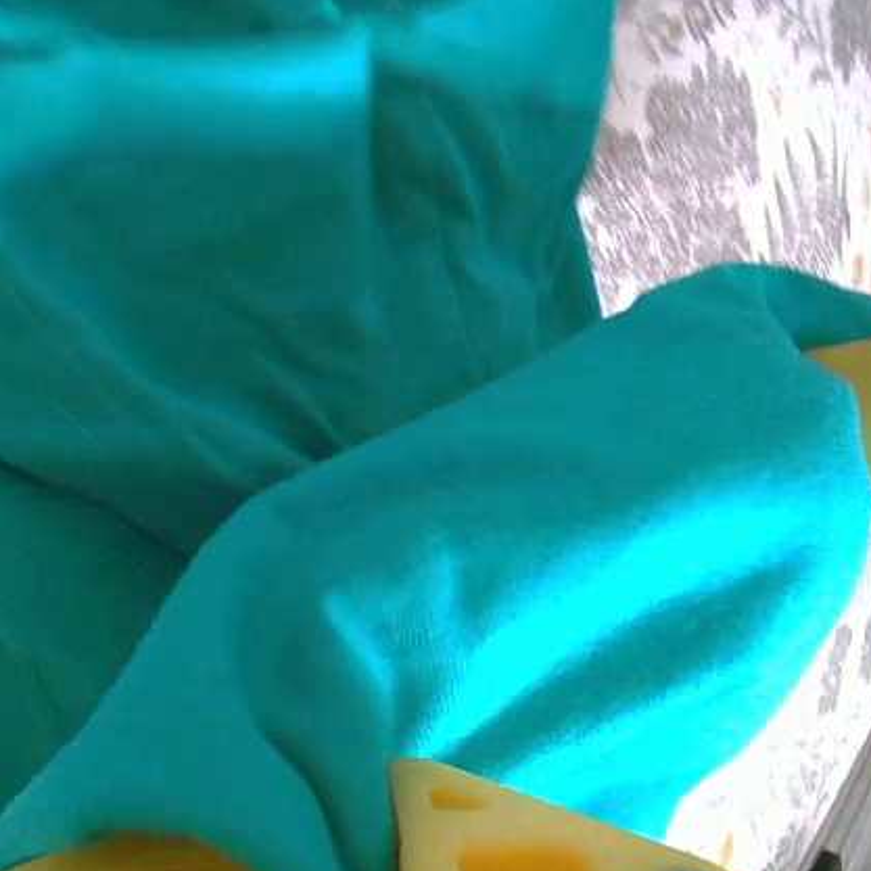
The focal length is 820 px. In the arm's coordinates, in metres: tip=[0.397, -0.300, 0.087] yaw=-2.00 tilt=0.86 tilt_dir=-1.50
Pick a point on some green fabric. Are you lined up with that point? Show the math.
Green fabric: pixel (61, 276)
Going straight down, the gripper lands at: (117, 694)
Gap right in the image ≈ -0.007 m
Gap up in the image ≈ 0.065 m
Image right, in the arm's axes = (cos(yaw), sin(yaw)) = (cos(-2.00), sin(-2.00)) = (-0.416, -0.909)
Image up, in the arm's axes = (-sin(yaw), cos(yaw)) = (0.909, -0.416)
Move = gap right · image right + gap up · image up = -0.007 · (-0.416, -0.909) + 0.065 · (0.909, -0.416) = (0.062, -0.021) m
New position = tip + move = (0.397, -0.300) + (0.062, -0.021) = (0.459, -0.321) m
Distance to move = √(0.062² + (-0.021)²) = 0.065 m
Lined up (within 0.02 m)? 0.065 ≥ 0.02, so no
